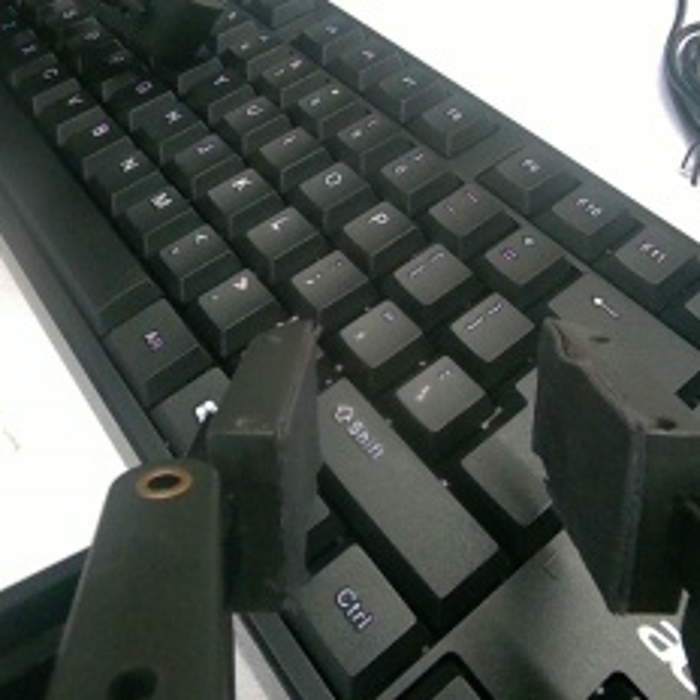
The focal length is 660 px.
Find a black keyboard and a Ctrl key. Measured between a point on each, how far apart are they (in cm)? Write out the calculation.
Black keyboard: pixel (251, 188), depth ≈ 16.7 cm
Ctrl key: pixel (351, 617), depth ≈ 10.9 cm
Offset across the image ≈ 8.9 cm
Depth offset = 16.7 − 10.9 = 5.8 cm
Total distance = √(offset across the image² + depth offset²) = √(8.9² + 5.8²) = 10.6 cm
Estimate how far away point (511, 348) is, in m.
0.135
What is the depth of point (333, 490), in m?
0.124
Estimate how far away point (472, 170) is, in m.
0.171
